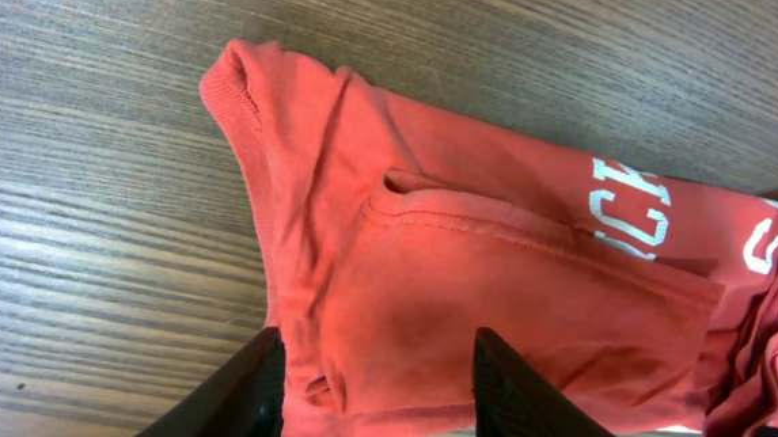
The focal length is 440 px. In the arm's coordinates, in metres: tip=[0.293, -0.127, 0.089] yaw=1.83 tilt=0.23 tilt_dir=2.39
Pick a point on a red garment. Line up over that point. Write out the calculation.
Red garment: pixel (443, 224)
Going straight down, the gripper lands at: (337, 205)
Offset right in the picture ~ 0.043 m
Offset up in the picture ~ -0.007 m
Picture right, in the arm's axes = (cos(yaw), sin(yaw)) = (cos(1.83), sin(1.83)) = (-0.256, 0.967)
Picture up, in the arm's axes = (-sin(yaw), cos(yaw)) = (-0.967, -0.256)
Move = offset right * picture right + offset up * picture up = 0.043 * (-0.256, 0.967) + (-0.007) * (-0.967, -0.256) = (-0.004, 0.043) m
Target = tip + move = (0.293, -0.127) + (-0.004, 0.043) = (0.289, -0.084) m
Distance to move = sqrt((-0.004)**2 + 0.043**2) = 0.043 m
Already lined up (within 0.02 m)? 0.043 >= 0.02, so no
